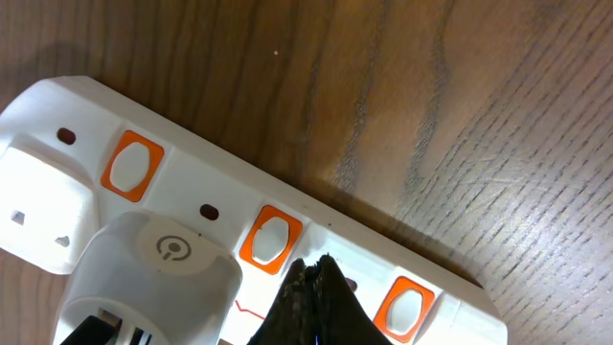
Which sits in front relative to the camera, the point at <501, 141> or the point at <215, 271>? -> the point at <215, 271>
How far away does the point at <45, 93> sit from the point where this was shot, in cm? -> 10.4 cm
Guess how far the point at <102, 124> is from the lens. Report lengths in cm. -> 10.5 cm
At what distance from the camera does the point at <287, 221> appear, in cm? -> 10.9 cm
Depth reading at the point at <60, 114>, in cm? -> 10.4 cm
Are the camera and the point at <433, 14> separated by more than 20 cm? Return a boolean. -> false
